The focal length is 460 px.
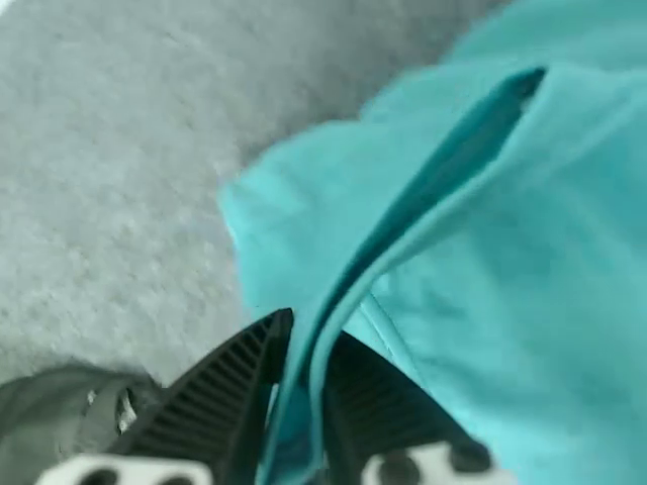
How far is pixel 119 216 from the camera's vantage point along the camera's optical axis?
0.25 meters

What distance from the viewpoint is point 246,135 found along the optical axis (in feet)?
0.75

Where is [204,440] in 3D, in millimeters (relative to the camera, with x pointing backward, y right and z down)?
(-84, -21, 36)

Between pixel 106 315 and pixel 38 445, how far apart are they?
0.07 metres

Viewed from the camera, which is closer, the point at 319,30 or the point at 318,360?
the point at 318,360

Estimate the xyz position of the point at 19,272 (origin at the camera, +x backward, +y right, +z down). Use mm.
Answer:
(-270, -178, 17)

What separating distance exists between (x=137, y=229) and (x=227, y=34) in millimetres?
111

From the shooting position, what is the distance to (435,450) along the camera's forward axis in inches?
3.01

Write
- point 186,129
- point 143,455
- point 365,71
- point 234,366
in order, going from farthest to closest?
point 186,129 → point 365,71 → point 234,366 → point 143,455

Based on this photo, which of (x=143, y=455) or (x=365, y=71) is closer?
(x=143, y=455)

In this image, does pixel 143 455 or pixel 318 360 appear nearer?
pixel 143 455

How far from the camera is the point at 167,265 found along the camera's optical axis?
0.807ft

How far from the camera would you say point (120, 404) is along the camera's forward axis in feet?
0.78

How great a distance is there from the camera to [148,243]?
0.25m

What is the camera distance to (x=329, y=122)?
217 mm

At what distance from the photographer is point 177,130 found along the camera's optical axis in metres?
0.24

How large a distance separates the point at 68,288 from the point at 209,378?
203 millimetres

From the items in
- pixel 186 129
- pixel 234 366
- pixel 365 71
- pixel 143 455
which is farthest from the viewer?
pixel 186 129

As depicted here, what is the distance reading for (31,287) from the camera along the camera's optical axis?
0.882 feet

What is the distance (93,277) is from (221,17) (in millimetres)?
156

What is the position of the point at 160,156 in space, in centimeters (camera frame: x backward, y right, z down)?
(-24.0, -8.4, -4.6)

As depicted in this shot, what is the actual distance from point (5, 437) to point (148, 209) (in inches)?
5.51

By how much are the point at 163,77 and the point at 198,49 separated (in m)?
0.02
